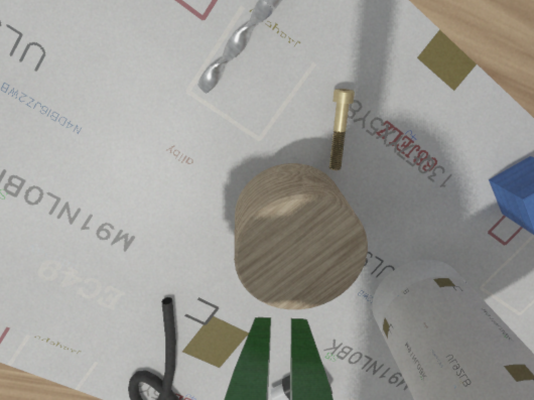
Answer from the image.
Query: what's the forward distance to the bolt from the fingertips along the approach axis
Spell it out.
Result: Seven centimetres
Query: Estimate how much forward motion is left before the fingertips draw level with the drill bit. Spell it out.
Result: Seven centimetres
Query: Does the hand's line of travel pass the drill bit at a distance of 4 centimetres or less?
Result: No
